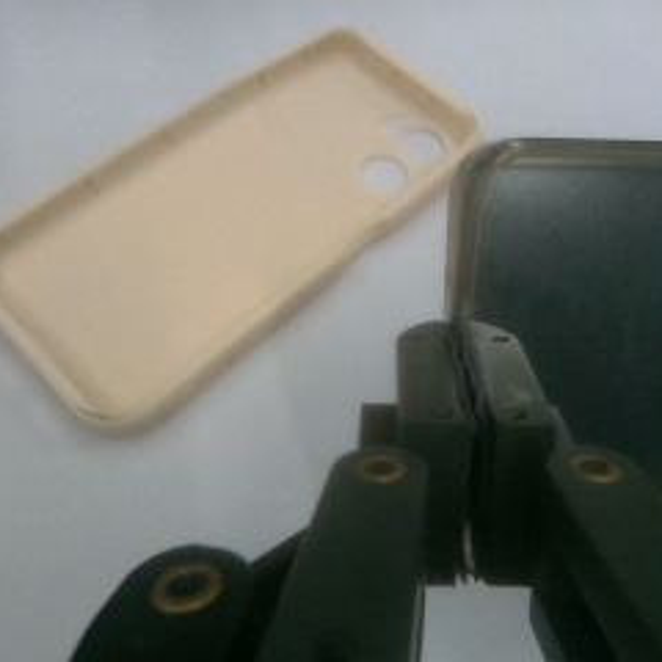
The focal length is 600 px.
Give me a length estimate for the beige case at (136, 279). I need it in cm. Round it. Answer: around 17 cm
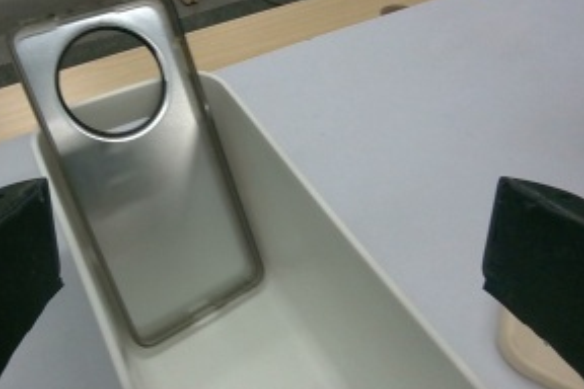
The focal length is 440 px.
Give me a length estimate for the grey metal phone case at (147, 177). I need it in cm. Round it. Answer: around 16 cm
